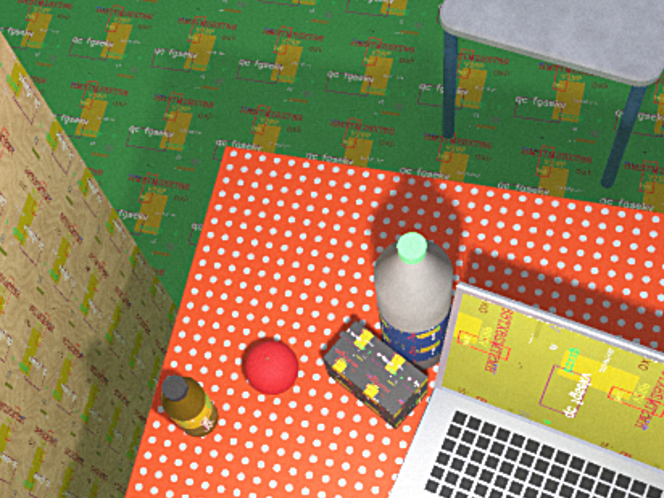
How far is the bottle @ (415,298) from where the picture was taken?

120 cm

depth of pixel (244,55) relative to pixel (157,337), how much more

45 cm

At what distance from the camera does the box @ (376,374) appear?

134 cm

Which is farther from the spot the photo was taken from, pixel (543,216) or pixel (632,381)?

pixel (543,216)

Given 74 cm, is the laptop @ (558,469) nearer the camera than that? Reply YES or NO.

NO

distance camera pixel (161,427)

142 cm

